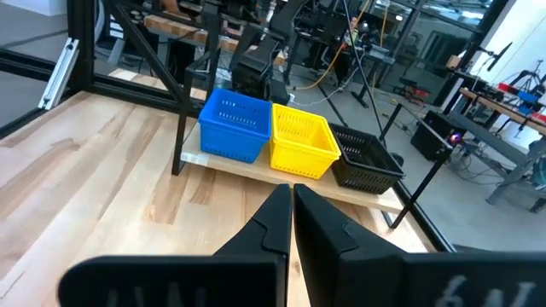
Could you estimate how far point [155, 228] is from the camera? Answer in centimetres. 35.4
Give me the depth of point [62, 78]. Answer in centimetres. 52.4
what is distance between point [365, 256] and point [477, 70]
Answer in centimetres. 431.0
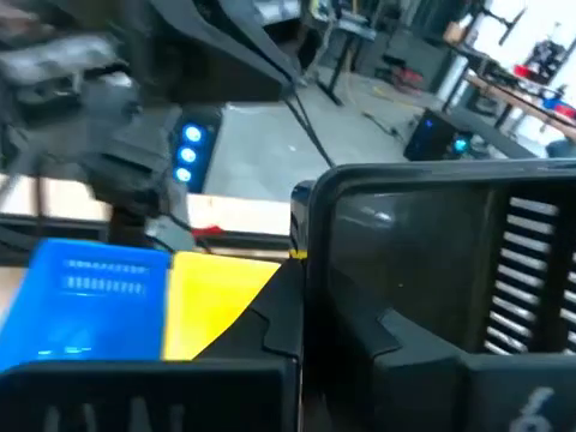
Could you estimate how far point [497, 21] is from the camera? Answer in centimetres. 342.1
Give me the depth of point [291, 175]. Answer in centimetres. 263.4
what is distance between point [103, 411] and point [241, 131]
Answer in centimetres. 298.5
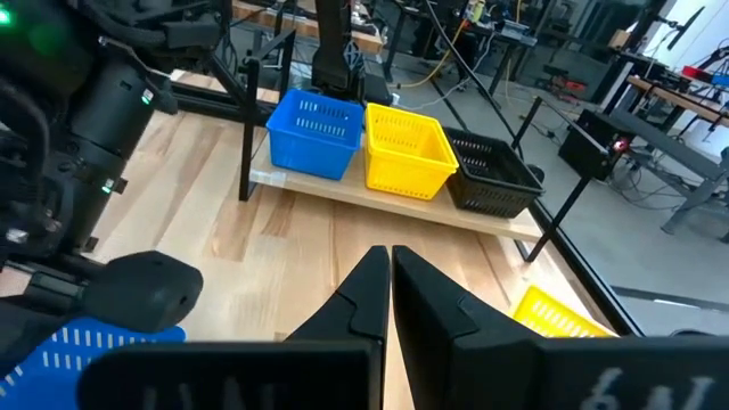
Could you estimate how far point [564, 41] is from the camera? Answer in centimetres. 369.7
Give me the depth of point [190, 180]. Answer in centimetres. 47.1
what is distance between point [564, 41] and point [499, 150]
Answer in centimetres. 390.7
